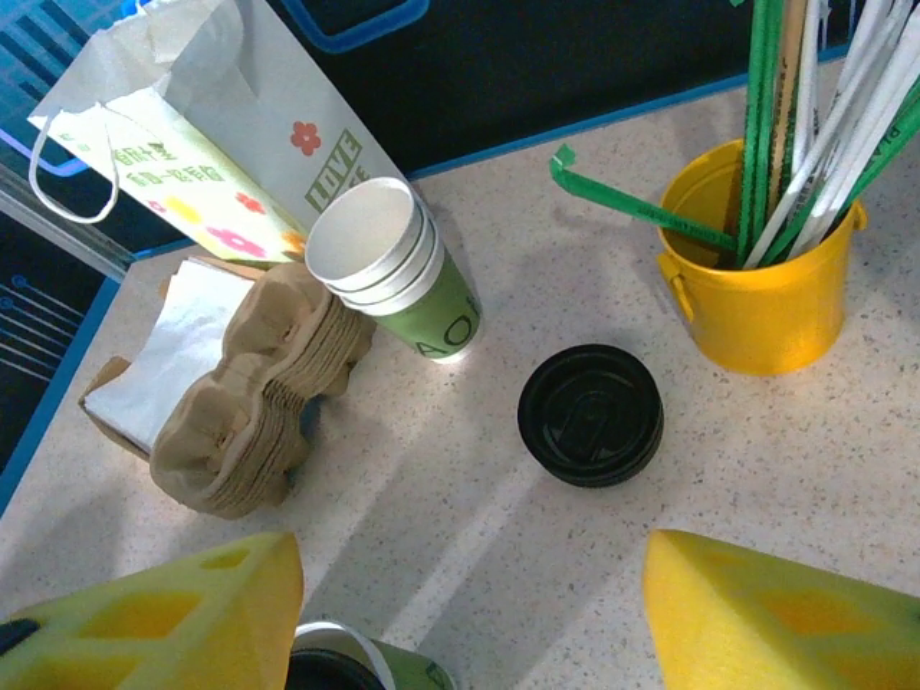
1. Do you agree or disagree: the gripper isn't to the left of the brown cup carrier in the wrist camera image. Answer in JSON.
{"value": "agree"}
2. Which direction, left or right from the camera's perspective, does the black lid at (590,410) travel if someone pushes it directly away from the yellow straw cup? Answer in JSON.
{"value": "left"}
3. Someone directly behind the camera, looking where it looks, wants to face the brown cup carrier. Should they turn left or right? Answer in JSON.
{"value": "left"}
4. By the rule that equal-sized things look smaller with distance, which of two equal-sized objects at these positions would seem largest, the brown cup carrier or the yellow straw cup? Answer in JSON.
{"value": "the yellow straw cup"}
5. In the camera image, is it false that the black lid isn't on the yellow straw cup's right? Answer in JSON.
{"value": "no"}
